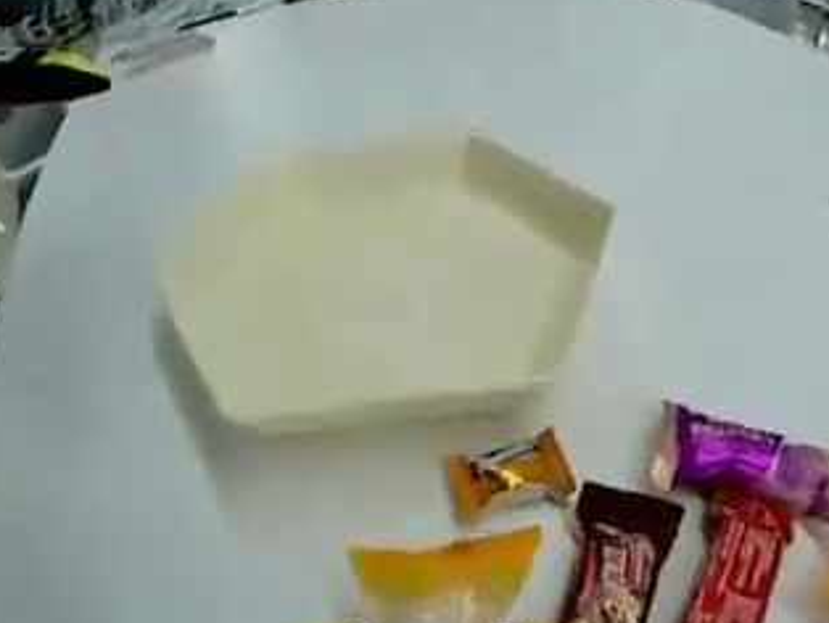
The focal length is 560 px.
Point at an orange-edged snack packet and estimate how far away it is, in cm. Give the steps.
Position in the image: (529, 471)
Edges: (453, 486), (567, 463)
Span in pixels = sqrt((567 - 453)**2 + (486 - 463)**2) = 116 px
Actual span ~ 4.1 cm
Distance = focal length * actual span / span in pixels = 560 * 4.1 / 116 = 19.8 cm
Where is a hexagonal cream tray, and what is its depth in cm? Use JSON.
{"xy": [392, 278], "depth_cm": 26.8}
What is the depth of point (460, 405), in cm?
19.6
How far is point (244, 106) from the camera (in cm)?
46.6
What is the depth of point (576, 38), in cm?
58.5
